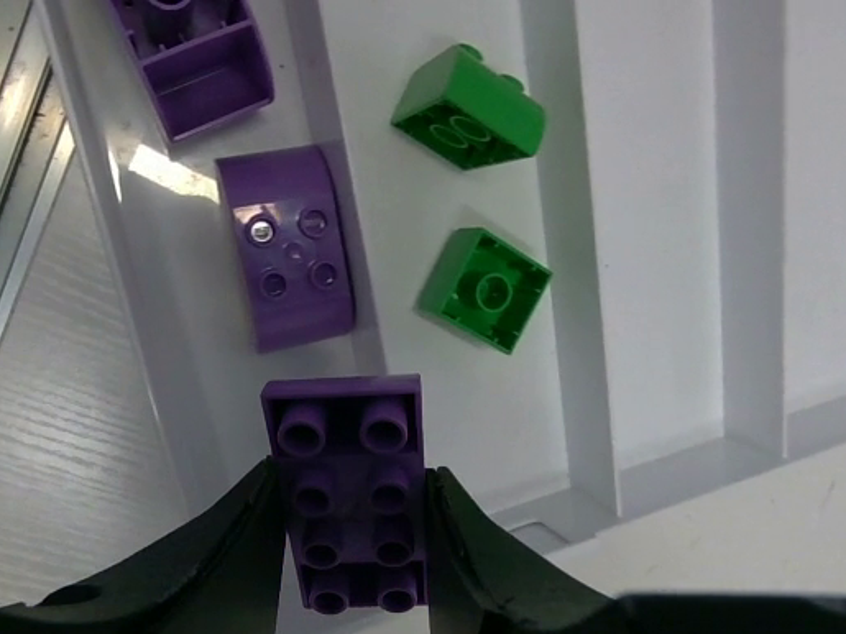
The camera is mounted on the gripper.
Putting the square green lego at (485, 288) and the purple brick at (345, 434) in a lunchbox without changing their sideways order in the image, on which side does the square green lego at (485, 288) end up: left or right? Right
On a slide of this picture viewed from its reverse side, which way from the square green lego at (485, 288) is the purple brick at (345, 434), left or right? Right
If a lamp at the camera lit two equally pale objects, which would get more light, the purple brick at (345, 434) or the square green lego at (485, 288)? The purple brick
If the purple brick at (345, 434) were perfectly sharp in this shot, would any blur on the square green lego at (485, 288) come from it being in front of the focus or behind the focus? Behind the focus
